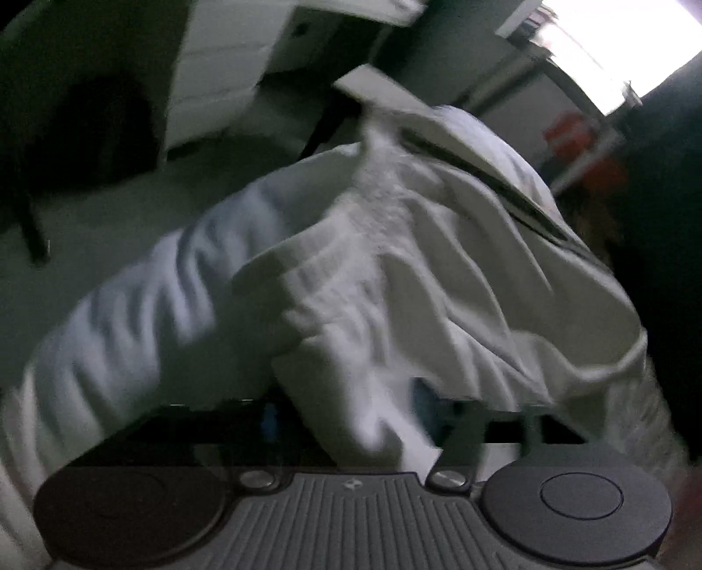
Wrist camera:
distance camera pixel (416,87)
1588 millimetres
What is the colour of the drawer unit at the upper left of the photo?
The drawer unit is white, appearing greyish in the dim light.
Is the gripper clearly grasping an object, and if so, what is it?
No object is clearly seen to be grasped by the gripper, although pale fabric lies just beyond it.
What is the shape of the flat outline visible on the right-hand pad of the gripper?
The outline on the right-hand pad is a rounded oval.
